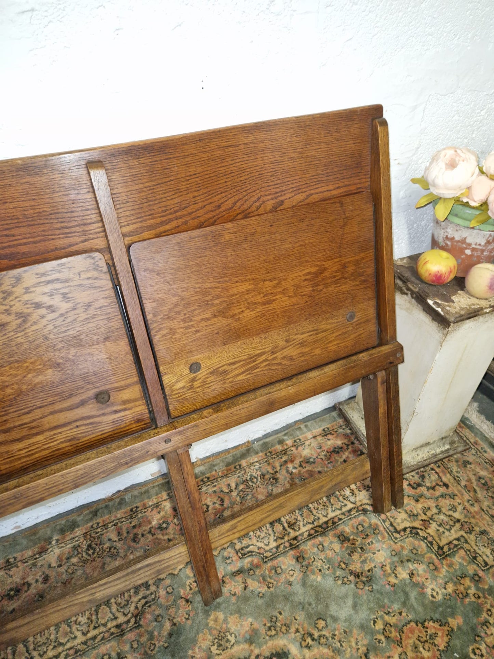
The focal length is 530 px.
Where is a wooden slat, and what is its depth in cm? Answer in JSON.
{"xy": [386, 295], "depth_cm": 93.4}
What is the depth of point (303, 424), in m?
1.384
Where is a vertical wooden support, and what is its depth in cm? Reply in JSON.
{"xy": [157, 398], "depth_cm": 82.3}
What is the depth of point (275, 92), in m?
0.920
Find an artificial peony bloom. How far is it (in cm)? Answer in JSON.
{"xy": [451, 171], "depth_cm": 96.0}
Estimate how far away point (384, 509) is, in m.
1.135
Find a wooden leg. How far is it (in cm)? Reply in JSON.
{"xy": [193, 523], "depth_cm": 93.0}
